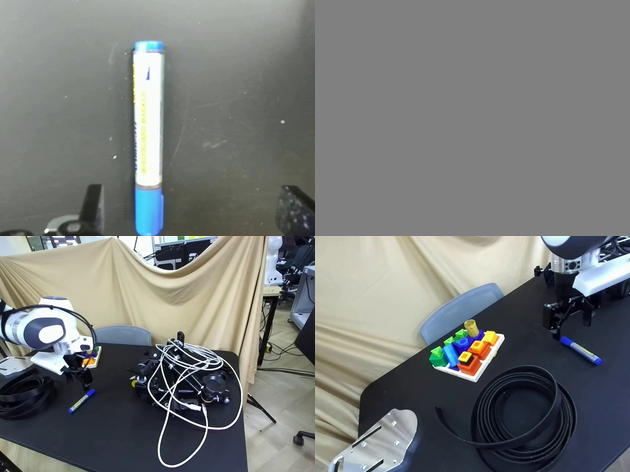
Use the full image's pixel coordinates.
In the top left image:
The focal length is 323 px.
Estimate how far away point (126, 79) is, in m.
0.210
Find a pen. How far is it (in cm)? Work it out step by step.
Position in the image: (148, 128)
Opposite edges: (134, 139), (163, 139)
Apparent span = 163 - 134 = 29 px
Actual span ≈ 1.9 cm
Distance from the camera = focal length · actual span / apparent span = 323 · 1.9 / 29 = 21.2 cm
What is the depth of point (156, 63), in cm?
19.2
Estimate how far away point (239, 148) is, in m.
0.231
